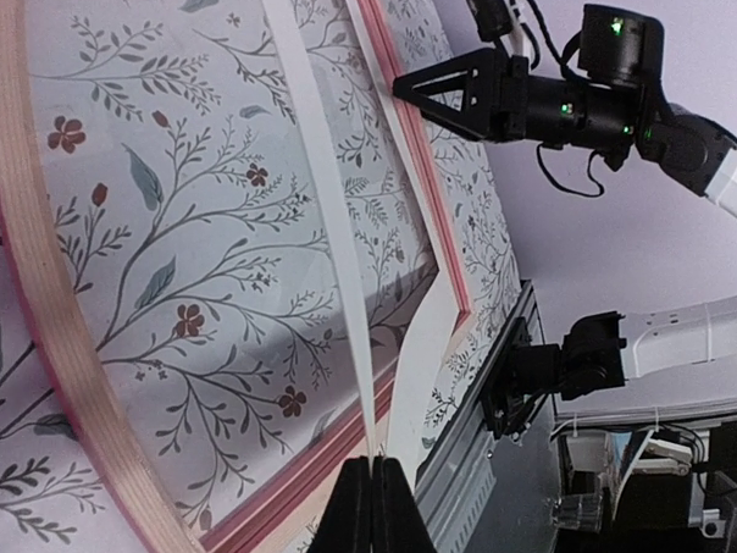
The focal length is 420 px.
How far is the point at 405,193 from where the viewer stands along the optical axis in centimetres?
34.6

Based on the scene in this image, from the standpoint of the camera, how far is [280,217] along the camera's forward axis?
0.738 ft

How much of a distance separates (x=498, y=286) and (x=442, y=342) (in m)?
0.199

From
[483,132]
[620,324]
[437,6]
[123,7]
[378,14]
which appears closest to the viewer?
[123,7]

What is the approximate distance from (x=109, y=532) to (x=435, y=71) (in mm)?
335

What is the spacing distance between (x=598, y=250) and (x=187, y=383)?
62.4cm

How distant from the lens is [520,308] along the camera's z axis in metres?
0.590

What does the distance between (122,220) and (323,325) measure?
0.130 metres

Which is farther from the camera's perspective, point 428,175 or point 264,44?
point 428,175

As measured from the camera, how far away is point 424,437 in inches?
12.43

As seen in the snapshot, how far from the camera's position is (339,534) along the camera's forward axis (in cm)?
6.3

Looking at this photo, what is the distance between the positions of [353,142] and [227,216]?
13.3 cm

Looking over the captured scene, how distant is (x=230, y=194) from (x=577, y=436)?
2.577 feet

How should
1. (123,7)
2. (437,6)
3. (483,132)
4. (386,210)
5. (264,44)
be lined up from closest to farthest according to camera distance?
(123,7) → (264,44) → (483,132) → (386,210) → (437,6)

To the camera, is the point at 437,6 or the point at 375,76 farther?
the point at 437,6

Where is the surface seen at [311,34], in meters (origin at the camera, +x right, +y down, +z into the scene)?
(-0.042, -0.178, 0.271)

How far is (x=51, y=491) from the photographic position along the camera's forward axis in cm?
10.6

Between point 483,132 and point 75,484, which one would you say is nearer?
point 75,484

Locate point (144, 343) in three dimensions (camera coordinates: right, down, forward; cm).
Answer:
(-9.1, 2.8, 15.1)

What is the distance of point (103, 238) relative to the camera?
0.464 feet

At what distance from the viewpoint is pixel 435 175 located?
1.227ft

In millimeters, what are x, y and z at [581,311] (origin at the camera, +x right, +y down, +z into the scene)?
(363, 62, 646)

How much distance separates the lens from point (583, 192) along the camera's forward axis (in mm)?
570
